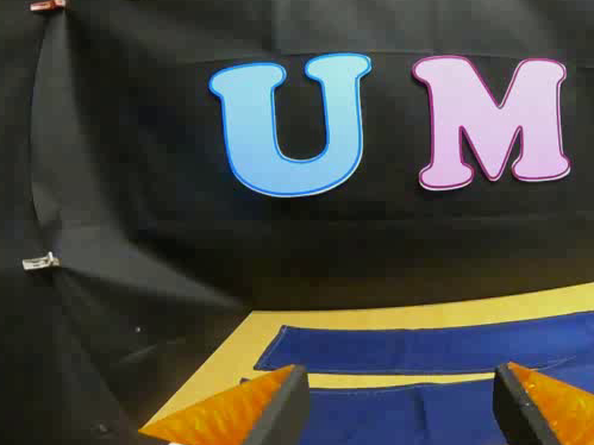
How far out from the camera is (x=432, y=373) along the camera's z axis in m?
0.570

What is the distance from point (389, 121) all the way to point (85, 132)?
76.7cm

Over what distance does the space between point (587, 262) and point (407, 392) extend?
23.81 inches

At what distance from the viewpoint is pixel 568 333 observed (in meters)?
0.570

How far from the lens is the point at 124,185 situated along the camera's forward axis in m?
0.883

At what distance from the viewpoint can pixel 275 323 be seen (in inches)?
35.79

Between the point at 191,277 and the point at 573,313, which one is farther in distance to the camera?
the point at 191,277

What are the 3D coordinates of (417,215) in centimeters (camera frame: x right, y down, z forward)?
(25.4, -1.5, 77.7)

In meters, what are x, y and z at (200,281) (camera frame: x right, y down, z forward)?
(-0.252, 0.169, 0.950)

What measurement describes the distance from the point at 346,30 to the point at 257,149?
338 millimetres

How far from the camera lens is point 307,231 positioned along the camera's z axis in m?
0.835

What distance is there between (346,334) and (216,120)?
23.10 inches

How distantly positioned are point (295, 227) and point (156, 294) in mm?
437

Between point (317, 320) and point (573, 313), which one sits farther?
point (317, 320)

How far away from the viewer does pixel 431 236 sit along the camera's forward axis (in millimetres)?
785

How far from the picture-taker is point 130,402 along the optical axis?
80.1 centimetres

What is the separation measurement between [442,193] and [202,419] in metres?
0.738

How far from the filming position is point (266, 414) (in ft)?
0.375

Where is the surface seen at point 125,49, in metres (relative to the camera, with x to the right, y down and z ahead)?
(-0.462, -0.460, 0.796)

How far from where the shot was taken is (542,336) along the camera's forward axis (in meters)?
0.592
